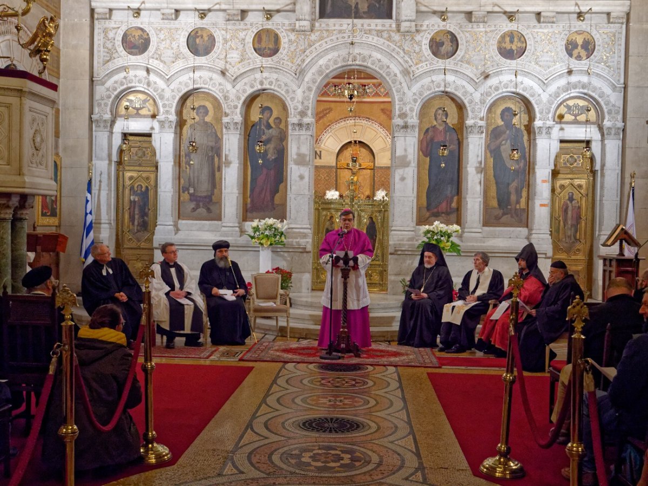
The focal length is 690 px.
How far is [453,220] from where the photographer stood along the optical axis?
47.2 ft

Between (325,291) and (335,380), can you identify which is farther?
(325,291)

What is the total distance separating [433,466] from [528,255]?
517 centimetres

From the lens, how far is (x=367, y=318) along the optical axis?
9875mm

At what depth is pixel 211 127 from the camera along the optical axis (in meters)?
14.5

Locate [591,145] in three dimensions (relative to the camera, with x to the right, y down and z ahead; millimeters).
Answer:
(5530, -2018, 14195)

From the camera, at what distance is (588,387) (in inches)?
158

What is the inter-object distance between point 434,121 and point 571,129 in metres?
2.80

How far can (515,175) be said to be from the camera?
14195 millimetres

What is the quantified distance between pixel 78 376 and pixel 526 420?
430cm

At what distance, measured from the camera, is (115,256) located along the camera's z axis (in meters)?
14.8

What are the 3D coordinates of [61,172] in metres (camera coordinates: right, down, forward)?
(-5.37, -1.44, 14.02)

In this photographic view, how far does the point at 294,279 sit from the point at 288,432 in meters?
8.08

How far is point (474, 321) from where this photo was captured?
10.3 m

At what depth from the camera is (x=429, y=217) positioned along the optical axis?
47.2 feet

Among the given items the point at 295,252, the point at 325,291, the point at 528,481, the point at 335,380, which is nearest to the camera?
the point at 528,481

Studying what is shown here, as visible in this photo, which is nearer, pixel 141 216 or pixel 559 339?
pixel 559 339

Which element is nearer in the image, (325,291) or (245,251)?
(325,291)

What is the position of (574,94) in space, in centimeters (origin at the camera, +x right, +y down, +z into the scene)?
(512, -303, 1402)

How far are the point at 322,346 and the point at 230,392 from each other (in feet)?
9.11

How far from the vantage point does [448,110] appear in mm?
14398

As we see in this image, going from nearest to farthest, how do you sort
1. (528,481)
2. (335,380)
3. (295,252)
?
(528,481) < (335,380) < (295,252)

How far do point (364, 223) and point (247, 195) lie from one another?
267 cm
